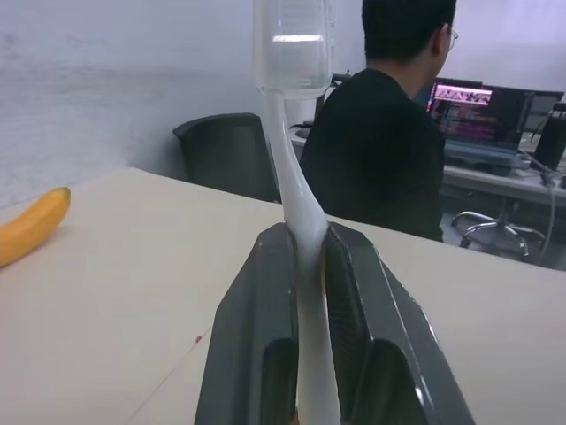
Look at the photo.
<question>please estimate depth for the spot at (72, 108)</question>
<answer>Roughly 0.644 m</answer>
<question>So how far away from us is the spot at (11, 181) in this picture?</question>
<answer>Roughly 0.561 m</answer>
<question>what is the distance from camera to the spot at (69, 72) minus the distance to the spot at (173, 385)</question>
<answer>Roughly 0.319 m</answer>
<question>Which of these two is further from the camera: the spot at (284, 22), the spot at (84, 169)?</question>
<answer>The spot at (84, 169)</answer>
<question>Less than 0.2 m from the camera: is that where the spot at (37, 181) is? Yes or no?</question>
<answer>No</answer>
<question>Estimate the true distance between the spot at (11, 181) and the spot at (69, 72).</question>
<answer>Roughly 0.220 m</answer>
